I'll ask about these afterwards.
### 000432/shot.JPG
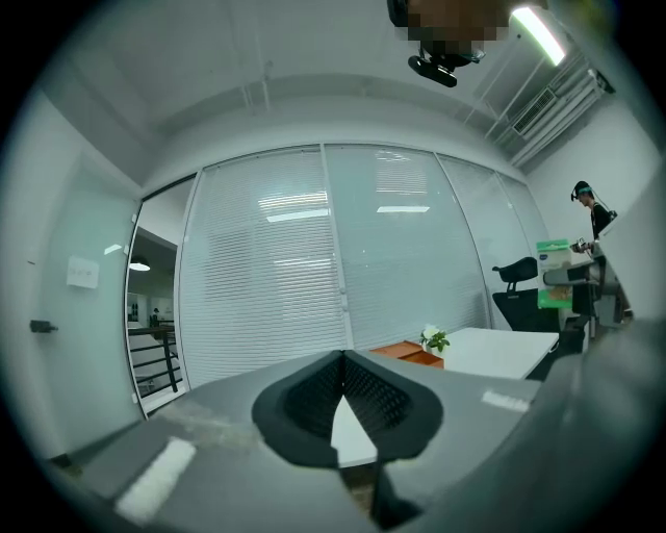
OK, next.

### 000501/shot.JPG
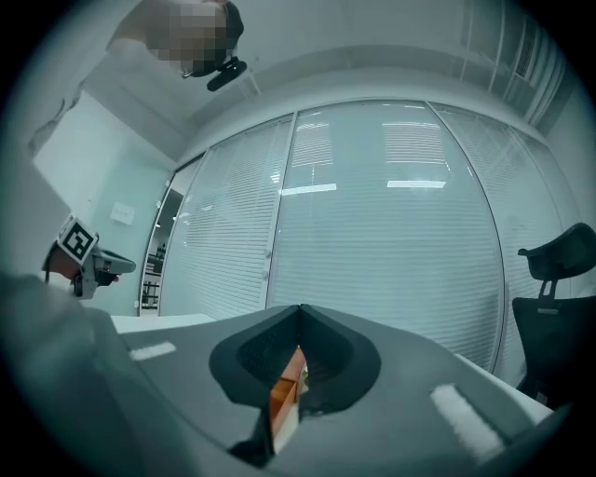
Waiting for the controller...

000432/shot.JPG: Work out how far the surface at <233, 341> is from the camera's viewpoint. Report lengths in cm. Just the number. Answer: 74.9
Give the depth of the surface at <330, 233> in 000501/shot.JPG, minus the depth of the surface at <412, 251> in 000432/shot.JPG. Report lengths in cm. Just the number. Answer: -35.7
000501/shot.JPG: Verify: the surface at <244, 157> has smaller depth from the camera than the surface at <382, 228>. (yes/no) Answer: No
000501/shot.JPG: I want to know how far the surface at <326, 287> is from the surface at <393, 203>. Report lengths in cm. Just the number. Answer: 43.9
